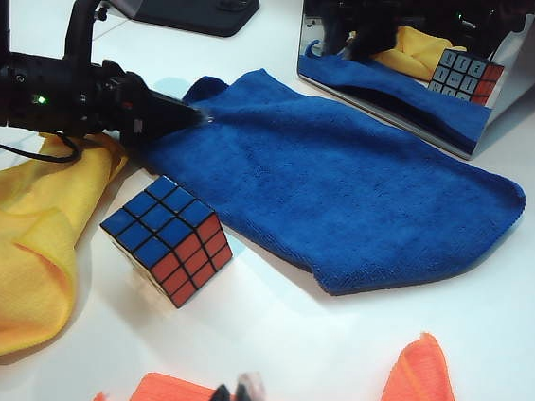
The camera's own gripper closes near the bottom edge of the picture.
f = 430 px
Does the extended centerline of the gripper come within 2 in of the cube seen at (169, 232)? True or false?

False.

Hey, is the hand aimed at the blue rag seen at (335, 189) to within about 2 in? True or false?

False.

how far is the cube seen at (169, 232) in front of gripper along the direction its pointing
Report lengths in inches.

6.7 in in the pointing direction.

Tell me the sideways offset of the yellow cloth seen at (29, 210) relative to the end effector. Report lengths in inches.

Best guess: 7.7 in to the left.

would 22 in of forward travel leave the gripper short of the yellow cloth seen at (29, 210)
True or false?

False.

Does the TCP fall short of the blue rag seen at (335, 189) after 7.7 in along its heading? True or false?

True.

